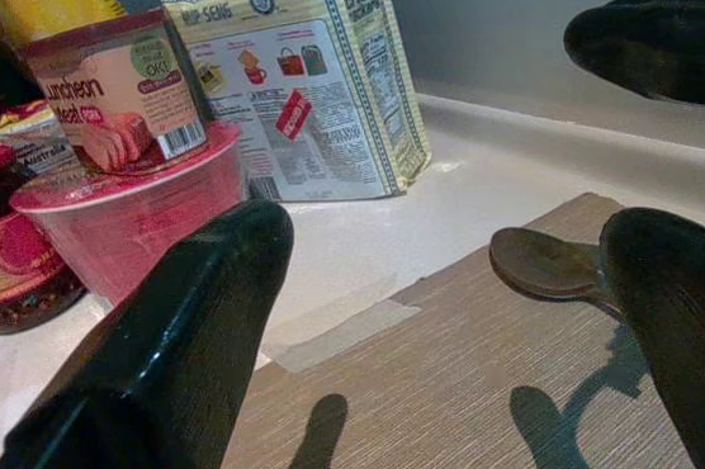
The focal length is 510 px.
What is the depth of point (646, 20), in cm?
14.2
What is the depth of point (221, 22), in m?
0.335
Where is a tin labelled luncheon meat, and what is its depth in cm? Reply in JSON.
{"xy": [113, 83], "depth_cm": 25.7}
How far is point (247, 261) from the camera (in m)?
0.080
